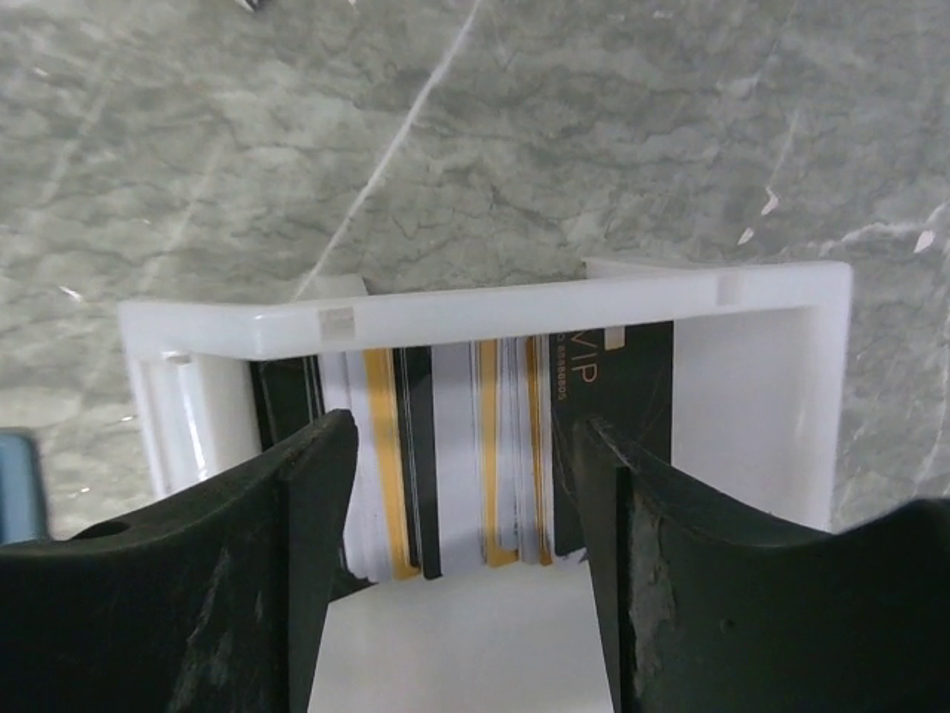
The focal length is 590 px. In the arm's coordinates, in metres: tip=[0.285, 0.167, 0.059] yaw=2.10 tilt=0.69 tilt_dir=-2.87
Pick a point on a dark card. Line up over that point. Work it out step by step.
Dark card: pixel (587, 372)
Spot straight below the gripper: (451, 380)
Gap right in the image ≈ 0.046 m
Gap up in the image ≈ 0.001 m
Image right, in the arm's axes = (cos(yaw), sin(yaw)) = (cos(2.10), sin(2.10)) = (-0.505, 0.863)
Image up, in the arm's axes = (-sin(yaw), cos(yaw)) = (-0.863, -0.505)
Move = gap right × image right + gap up × image up = 0.046 × (-0.505, 0.863) + 0.001 × (-0.863, -0.505) = (-0.024, 0.039) m
Goal = tip + move = (0.285, 0.167) + (-0.024, 0.039) = (0.261, 0.206) m
Length of the move = √((-0.024)² + 0.039²) = 0.046 m
Lined up before the move (within 0.02 m)? 0.046 ≥ 0.02, so no
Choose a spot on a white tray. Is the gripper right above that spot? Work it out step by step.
White tray: pixel (490, 314)
Spot straight below the gripper: (451, 380)
Gap right in the image ≈ -0.001 m
Gap up in the image ≈ 0.031 m
Image right, in the arm's axes = (cos(yaw), sin(yaw)) = (cos(2.10), sin(2.10)) = (-0.505, 0.863)
Image up, in the arm's axes = (-sin(yaw), cos(yaw)) = (-0.863, -0.505)
Move = gap right × image right + gap up × image up = -0.001 × (-0.505, 0.863) + 0.031 × (-0.863, -0.505) = (-0.026, -0.017) m
Goal = tip + move = (0.285, 0.167) + (-0.026, -0.017) = (0.259, 0.150) m
Length of the move = √((-0.026)² + (-0.017)²) = 0.031 m
Lined up (within 0.02 m)? 0.031 ≥ 0.02, so no
